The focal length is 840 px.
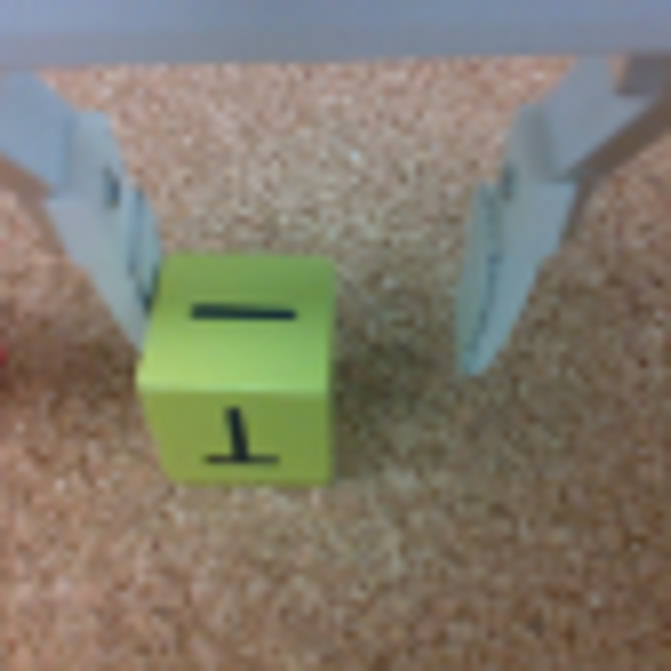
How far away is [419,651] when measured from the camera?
150mm

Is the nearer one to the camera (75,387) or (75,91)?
(75,387)

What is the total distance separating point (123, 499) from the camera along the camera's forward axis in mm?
168

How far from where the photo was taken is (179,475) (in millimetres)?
167

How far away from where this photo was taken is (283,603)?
0.15 meters

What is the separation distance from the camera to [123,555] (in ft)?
0.53

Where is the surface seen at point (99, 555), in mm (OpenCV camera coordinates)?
(-46, 42, 161)

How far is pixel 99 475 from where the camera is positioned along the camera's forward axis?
171 millimetres

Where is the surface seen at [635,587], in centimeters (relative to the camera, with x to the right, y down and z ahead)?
(5.4, 4.6, 15.6)

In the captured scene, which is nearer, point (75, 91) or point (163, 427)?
point (163, 427)

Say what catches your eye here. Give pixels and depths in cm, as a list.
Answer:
- yellow block (235, 387): 15.3 cm

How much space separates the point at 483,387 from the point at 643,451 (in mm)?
35

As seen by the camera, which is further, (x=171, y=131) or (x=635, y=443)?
(x=171, y=131)

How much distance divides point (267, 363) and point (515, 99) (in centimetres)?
13.1

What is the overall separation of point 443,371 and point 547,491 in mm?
34

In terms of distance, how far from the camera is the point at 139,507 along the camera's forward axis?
167 millimetres

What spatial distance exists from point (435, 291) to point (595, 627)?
8.2cm

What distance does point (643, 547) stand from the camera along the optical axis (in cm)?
16.1
